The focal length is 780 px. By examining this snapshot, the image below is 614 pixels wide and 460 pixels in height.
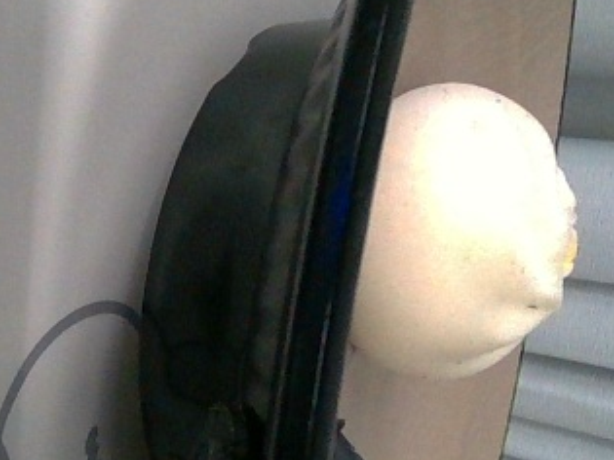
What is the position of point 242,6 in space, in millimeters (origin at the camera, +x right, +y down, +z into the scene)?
(-13, -45, 157)

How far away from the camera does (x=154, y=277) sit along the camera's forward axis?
13.2 cm

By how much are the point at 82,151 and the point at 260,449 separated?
62mm

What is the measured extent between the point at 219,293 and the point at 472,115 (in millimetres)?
55

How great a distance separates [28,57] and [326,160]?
57 mm

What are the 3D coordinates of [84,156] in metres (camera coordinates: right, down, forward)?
(-0.035, -0.012, 0.120)

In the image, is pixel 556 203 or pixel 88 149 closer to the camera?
pixel 88 149

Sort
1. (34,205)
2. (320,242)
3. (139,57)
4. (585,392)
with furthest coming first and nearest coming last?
(585,392), (139,57), (34,205), (320,242)

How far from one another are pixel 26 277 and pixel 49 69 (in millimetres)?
31

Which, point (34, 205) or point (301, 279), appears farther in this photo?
point (34, 205)

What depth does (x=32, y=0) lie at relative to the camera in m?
0.105

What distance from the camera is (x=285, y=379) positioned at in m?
0.073

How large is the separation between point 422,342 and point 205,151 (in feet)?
0.165

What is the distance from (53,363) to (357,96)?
7.4 centimetres

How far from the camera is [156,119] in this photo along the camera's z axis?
0.446ft

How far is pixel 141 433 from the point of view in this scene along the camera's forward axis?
0.474 ft

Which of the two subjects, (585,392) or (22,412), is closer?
(22,412)

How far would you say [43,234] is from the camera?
113 millimetres

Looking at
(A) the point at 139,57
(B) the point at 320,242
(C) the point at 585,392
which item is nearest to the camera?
(B) the point at 320,242

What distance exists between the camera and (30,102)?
0.351ft

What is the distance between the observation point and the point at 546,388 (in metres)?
0.371

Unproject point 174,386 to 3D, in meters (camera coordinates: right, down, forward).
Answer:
(-0.022, 0.026, 0.128)

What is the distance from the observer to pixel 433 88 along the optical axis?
0.146m
